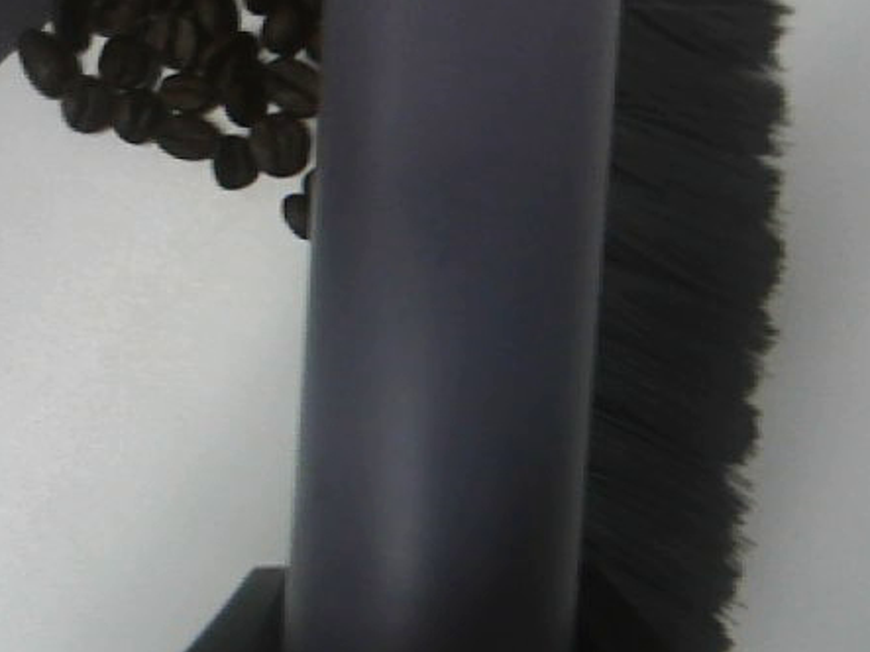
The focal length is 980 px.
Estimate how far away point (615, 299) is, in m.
0.168
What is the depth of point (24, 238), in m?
0.164
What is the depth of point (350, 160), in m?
0.094
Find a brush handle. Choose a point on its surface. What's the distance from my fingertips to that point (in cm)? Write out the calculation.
Where the fingertips would meet: pixel (420, 640), depth ≈ 12.0 cm
Brush handle: pixel (464, 132), depth ≈ 9.0 cm
Ahead = object depth − fingertip depth = 9.0 − 12.0 = -3.0 cm
Right of the fingertips ≈ 0.4 cm
Down from the fingertips ≈ -5.4 cm
Straight-line distance = √(ahead² + right² + down²) = √((-3.0)² + 0.4² + (-5.4)²) = 6.2 cm
